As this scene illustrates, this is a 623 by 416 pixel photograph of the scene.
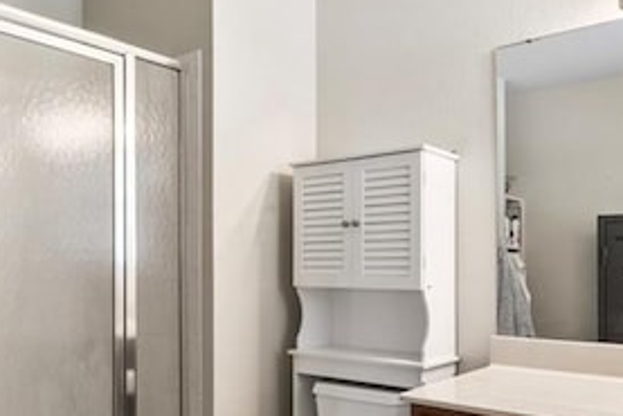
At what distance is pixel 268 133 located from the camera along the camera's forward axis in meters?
2.33

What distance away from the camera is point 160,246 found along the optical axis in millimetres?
2160

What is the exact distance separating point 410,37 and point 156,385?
149 centimetres

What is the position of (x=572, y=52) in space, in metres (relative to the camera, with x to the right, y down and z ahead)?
(0.79, -0.46, 1.80)

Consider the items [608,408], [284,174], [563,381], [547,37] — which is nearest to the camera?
[608,408]

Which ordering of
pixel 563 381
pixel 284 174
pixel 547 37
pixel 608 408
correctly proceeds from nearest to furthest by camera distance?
pixel 608 408 → pixel 563 381 → pixel 547 37 → pixel 284 174

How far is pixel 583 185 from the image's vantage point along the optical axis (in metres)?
1.74

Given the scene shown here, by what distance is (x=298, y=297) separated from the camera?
7.72 feet

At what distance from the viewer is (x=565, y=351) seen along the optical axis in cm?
169

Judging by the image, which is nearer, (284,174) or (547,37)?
(547,37)

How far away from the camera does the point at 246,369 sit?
84.0 inches

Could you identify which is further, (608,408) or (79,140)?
(79,140)

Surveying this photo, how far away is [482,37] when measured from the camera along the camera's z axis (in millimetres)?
2021

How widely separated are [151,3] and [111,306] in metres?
1.15

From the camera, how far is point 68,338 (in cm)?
191

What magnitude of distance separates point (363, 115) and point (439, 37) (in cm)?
39

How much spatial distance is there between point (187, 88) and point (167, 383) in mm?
1015

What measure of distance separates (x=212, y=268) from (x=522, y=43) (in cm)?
124

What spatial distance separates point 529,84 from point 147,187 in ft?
4.23

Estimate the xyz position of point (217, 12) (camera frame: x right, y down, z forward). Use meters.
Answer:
(-0.29, -0.63, 2.22)

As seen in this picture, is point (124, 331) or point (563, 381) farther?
point (124, 331)

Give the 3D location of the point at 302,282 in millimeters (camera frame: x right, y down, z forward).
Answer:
(-23, 274, 2161)

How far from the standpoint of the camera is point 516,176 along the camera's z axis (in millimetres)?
1886
